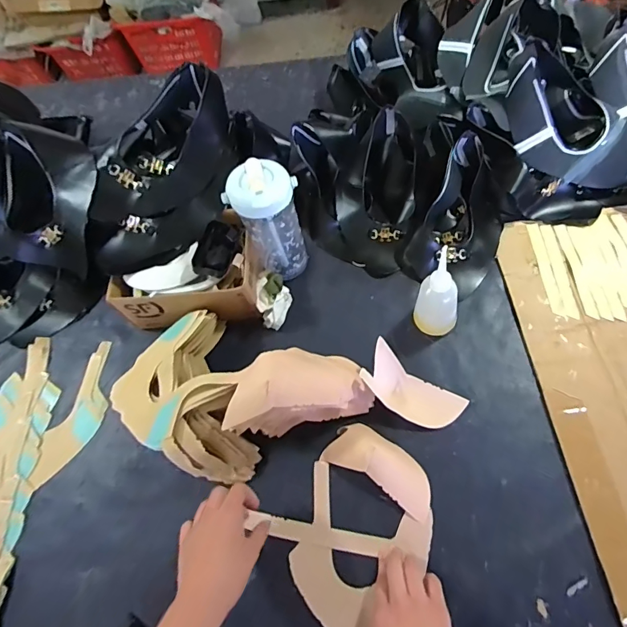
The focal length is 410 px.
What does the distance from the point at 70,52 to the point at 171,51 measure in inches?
19.75

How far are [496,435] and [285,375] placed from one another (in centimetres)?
29.7

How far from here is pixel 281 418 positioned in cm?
54.8

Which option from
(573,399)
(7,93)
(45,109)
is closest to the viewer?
(573,399)

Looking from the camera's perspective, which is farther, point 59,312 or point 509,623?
point 59,312

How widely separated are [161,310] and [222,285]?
0.100 m

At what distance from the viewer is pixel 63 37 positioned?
6.986 feet

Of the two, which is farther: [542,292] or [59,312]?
[59,312]

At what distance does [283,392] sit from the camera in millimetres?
515

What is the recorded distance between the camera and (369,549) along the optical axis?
1.740 feet

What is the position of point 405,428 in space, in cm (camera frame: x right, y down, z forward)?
(13.4, 15.4, 58.2)

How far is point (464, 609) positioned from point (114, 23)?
2623 mm

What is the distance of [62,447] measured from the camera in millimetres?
671

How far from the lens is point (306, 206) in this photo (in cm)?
81.1

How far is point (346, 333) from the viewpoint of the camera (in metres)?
0.666

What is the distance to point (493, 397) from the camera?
1.886 ft

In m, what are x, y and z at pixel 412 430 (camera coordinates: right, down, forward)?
(0.144, 0.156, 0.579)

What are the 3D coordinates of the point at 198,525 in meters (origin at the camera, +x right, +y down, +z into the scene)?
(-0.112, 0.216, 0.489)

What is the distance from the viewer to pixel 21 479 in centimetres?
65.5

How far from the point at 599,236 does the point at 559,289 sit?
143 millimetres

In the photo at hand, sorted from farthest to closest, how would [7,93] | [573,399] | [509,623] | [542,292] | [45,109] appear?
[45,109] > [7,93] > [542,292] > [573,399] > [509,623]

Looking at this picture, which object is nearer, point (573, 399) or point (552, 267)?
point (573, 399)

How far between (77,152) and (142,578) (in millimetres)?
620
